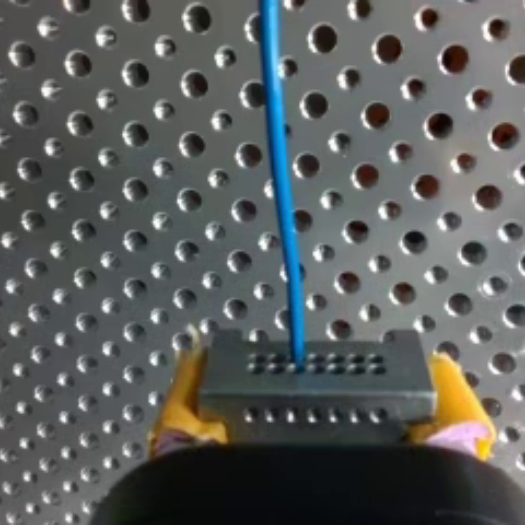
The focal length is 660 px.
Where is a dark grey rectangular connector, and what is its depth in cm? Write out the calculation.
Position in the image: (351, 399)
Edges: (202, 387), (432, 387)
Apparent size = 432 - 202 = 230 px
Real size ≈ 3.9 cm
Distance from the camera = focal length * real size / apparent size = 660 * 3.9 / 230 = 11.2 cm
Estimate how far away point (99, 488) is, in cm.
30.4
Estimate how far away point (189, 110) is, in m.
0.22
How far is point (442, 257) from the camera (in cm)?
22.6
